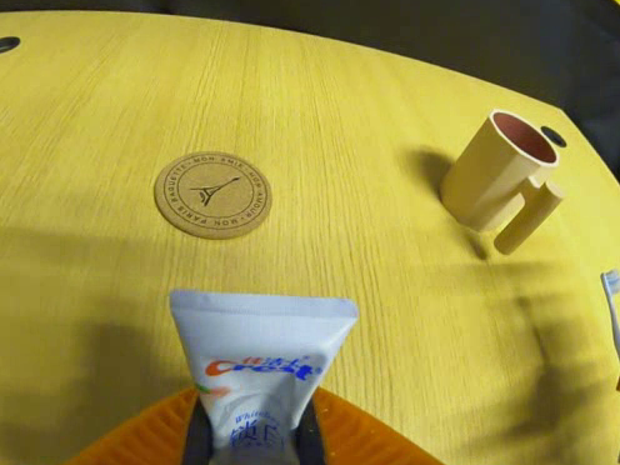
The beige cup, compared to the toothpaste, appears on the right side in the image.
The vertical direction in the picture that takes the round coaster @ [213, 189] to the toothpaste is down.
direction to move the beige cup to reach the round coaster @ [213, 189], left or right: left
Judged by distance to the camera, the round coaster @ [213, 189] versus the toothpaste is farther.
The toothpaste is the target; the vertical direction the beige cup needs to travel in the image is down.
